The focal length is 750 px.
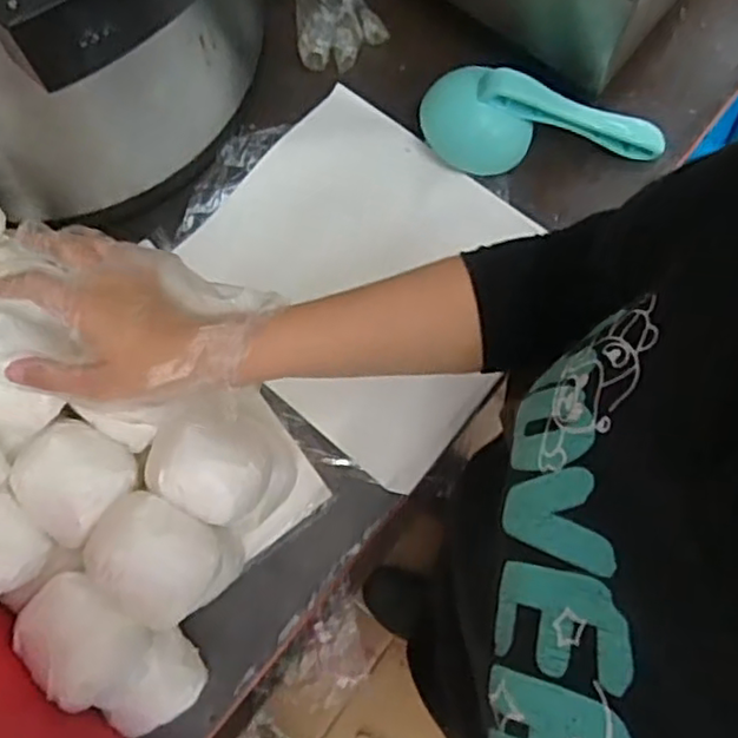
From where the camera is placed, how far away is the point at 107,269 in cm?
46.0

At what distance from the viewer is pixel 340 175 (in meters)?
0.66

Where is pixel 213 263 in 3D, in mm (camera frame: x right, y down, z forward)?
(-131, -89, 637)

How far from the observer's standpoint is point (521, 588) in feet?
1.00

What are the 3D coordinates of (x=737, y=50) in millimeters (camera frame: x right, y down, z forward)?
(336, -291, 689)

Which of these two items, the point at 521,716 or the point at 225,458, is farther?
the point at 225,458

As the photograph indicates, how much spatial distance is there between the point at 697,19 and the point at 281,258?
17.62 inches

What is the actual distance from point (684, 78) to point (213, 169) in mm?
432

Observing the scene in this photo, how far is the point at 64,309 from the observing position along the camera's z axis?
0.43m

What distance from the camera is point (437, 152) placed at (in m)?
0.65

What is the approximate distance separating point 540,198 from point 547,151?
4.1 cm

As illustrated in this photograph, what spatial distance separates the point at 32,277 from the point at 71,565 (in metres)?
0.20

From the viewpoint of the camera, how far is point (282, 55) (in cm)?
69.0

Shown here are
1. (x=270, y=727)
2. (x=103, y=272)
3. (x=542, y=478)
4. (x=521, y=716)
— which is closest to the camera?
(x=521, y=716)

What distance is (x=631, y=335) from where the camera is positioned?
0.30m

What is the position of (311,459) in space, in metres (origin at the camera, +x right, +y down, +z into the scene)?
(-0.045, 0.071, 0.597)

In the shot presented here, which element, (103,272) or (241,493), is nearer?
(103,272)

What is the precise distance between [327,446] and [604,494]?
13.58 inches

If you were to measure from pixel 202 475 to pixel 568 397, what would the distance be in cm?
27.0

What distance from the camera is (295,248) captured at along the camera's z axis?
0.65 meters

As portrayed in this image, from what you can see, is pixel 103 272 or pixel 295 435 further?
pixel 295 435

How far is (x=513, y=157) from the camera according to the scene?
651 mm

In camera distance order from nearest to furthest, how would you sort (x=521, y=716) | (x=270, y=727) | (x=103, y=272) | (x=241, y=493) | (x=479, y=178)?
(x=521, y=716) < (x=103, y=272) < (x=241, y=493) < (x=479, y=178) < (x=270, y=727)
